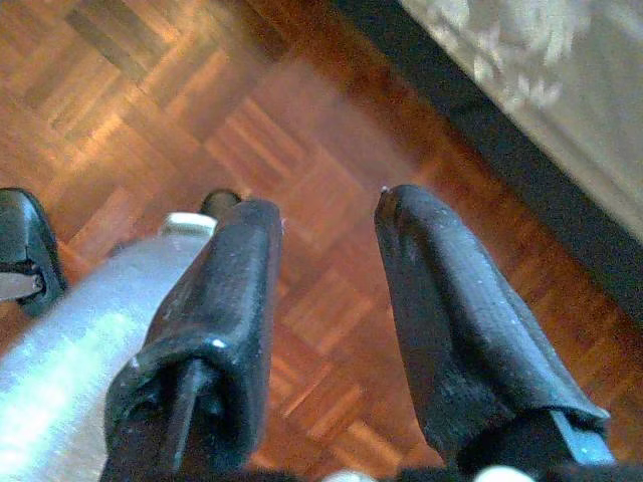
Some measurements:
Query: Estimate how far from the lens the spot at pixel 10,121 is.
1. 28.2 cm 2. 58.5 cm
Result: 2
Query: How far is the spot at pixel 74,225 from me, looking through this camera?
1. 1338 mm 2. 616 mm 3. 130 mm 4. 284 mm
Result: 2
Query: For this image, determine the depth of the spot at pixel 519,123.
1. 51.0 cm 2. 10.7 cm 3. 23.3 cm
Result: 1
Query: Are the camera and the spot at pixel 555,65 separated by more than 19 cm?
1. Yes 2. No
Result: 1
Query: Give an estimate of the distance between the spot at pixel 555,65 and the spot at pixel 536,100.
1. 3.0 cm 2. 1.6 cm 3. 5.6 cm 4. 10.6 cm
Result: 3
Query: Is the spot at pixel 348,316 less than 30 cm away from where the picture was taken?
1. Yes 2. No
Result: 2
